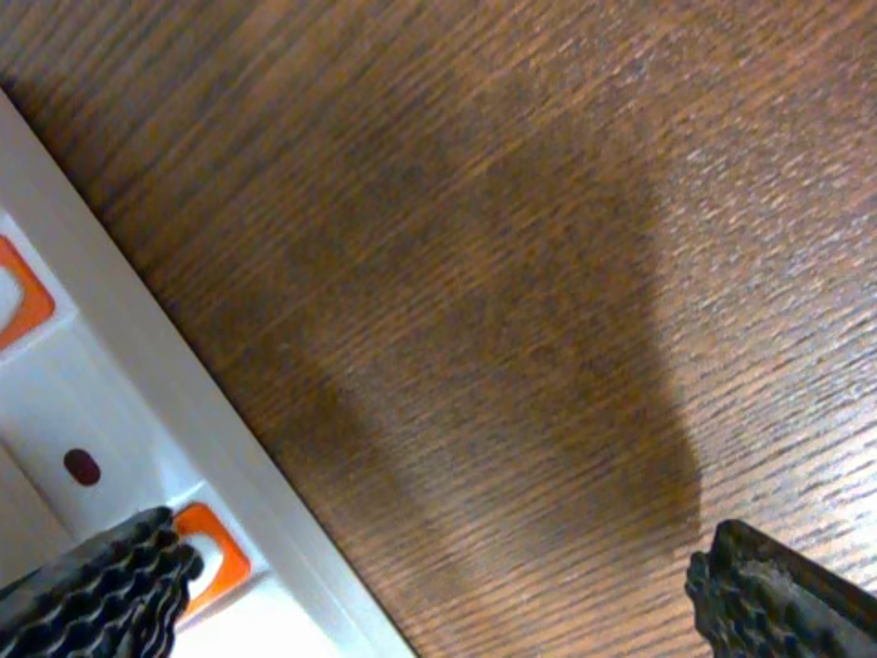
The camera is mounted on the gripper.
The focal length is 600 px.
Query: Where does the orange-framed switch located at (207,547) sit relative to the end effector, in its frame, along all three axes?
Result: 4.0 cm to the left; 0.4 cm down; 0.3 cm forward.
